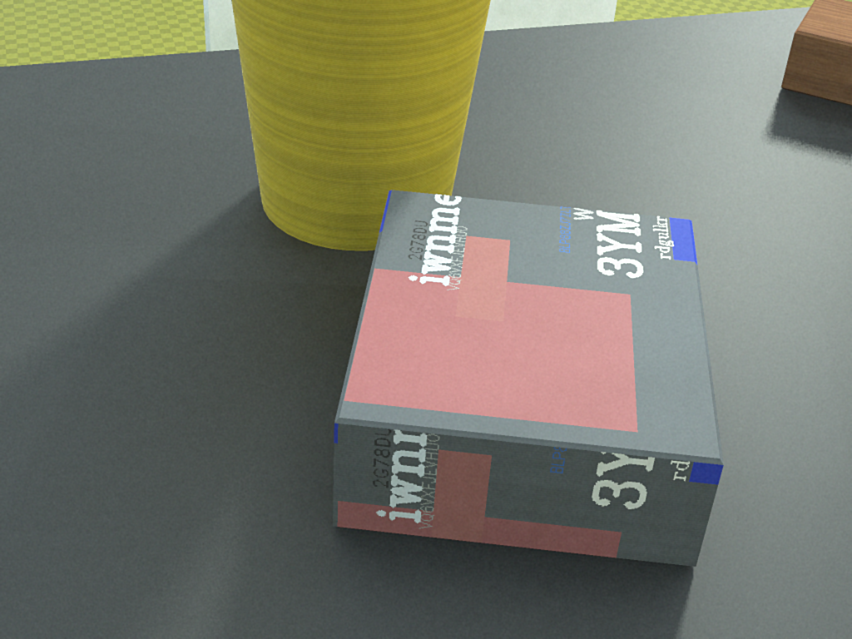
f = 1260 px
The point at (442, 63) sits 11.8 inches from the camera.
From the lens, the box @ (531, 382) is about 9.6 inches away.
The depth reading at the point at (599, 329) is 10.2 inches.
